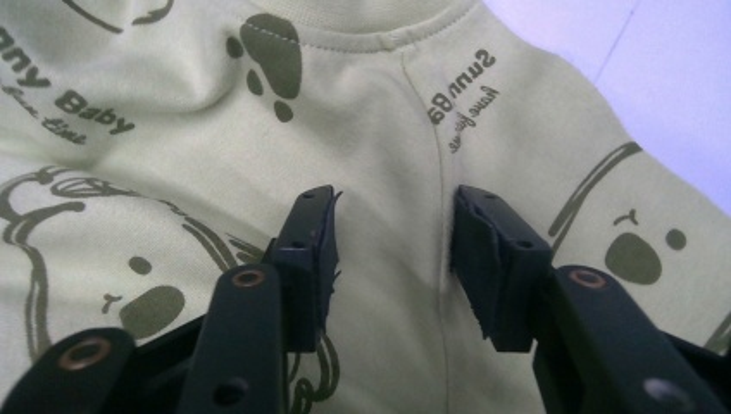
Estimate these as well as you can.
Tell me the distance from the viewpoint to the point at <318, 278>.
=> 73 millimetres
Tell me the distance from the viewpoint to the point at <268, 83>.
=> 101 millimetres
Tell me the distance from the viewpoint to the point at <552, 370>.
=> 64 millimetres
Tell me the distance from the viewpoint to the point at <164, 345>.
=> 60 millimetres
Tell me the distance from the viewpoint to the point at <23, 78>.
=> 100 millimetres
